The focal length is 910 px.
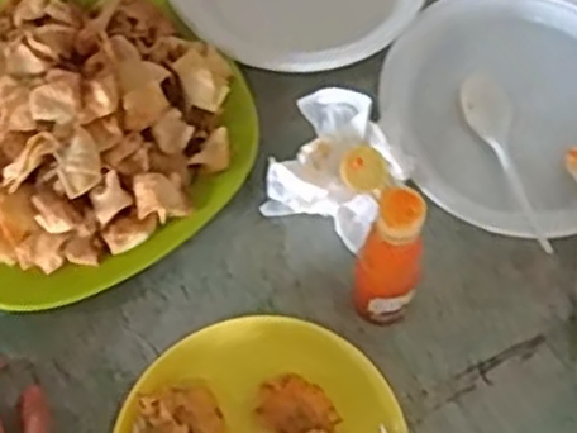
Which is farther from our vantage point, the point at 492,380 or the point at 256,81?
the point at 256,81

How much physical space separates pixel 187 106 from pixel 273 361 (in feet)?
0.603

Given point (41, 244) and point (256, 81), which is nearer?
point (41, 244)

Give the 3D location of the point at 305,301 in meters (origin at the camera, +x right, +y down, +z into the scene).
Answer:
(0.012, 0.058, 0.629)

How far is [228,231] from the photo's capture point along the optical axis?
64.6 centimetres

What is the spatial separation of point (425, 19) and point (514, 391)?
0.928 feet

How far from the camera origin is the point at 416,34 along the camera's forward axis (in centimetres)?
68.7

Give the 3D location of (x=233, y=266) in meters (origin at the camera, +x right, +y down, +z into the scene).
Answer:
(-0.038, 0.034, 0.638)

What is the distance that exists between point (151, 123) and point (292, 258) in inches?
5.27

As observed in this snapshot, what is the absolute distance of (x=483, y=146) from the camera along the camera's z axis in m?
0.671

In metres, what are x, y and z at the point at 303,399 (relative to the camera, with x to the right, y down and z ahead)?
(0.010, 0.115, 0.583)

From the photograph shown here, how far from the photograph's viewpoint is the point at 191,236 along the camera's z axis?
0.625 meters

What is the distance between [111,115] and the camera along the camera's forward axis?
58.9 centimetres

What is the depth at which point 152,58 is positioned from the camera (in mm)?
632

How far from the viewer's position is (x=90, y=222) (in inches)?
23.64

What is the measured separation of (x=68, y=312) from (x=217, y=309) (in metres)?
0.099

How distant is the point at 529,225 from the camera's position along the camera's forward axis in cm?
63.1

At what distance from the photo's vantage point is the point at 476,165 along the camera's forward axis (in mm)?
665

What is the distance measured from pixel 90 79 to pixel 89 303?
0.151 m

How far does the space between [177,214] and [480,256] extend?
0.213m
